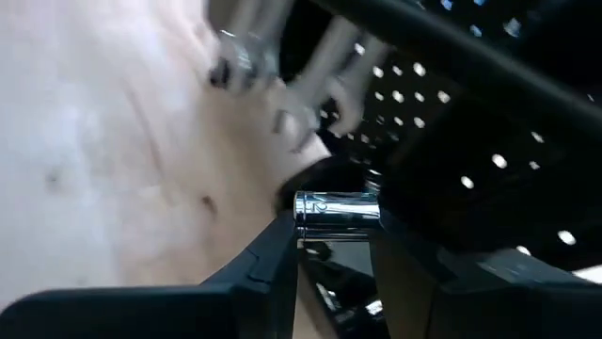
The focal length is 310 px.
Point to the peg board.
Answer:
(451, 141)

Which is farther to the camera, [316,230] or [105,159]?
[105,159]

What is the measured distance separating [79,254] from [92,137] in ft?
0.30

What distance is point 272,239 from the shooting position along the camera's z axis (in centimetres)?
8.0

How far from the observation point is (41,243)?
18.3 cm

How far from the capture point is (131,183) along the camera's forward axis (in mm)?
224

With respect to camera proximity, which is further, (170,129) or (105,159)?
(170,129)

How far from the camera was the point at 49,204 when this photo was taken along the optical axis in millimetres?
196

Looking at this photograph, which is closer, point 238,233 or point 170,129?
point 238,233

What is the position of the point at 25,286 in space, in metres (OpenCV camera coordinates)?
(-0.158, 0.064, 0.170)

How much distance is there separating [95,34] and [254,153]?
0.618 ft

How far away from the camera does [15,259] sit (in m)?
0.17

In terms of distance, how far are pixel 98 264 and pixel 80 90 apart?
148 millimetres

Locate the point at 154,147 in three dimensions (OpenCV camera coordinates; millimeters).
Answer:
(-124, -20, 247)

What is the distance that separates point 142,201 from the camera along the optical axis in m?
0.22

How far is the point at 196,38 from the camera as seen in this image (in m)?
0.34

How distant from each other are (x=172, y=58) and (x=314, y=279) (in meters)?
0.26

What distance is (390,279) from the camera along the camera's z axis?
8.1 centimetres
